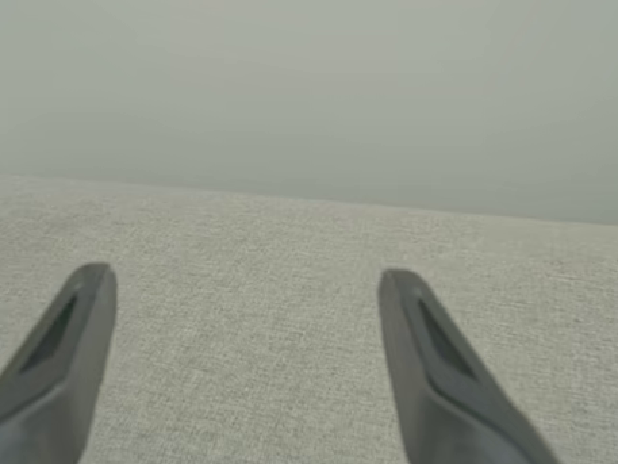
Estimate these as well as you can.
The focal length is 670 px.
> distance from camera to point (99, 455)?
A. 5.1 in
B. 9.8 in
B
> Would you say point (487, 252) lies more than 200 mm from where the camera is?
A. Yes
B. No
A
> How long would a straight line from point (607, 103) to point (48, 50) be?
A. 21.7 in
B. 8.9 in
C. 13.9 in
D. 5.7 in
A
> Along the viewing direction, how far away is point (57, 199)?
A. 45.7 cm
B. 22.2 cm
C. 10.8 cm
A
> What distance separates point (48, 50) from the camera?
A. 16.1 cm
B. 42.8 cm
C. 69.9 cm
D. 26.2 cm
C
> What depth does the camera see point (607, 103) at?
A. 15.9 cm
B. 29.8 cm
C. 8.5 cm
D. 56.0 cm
D
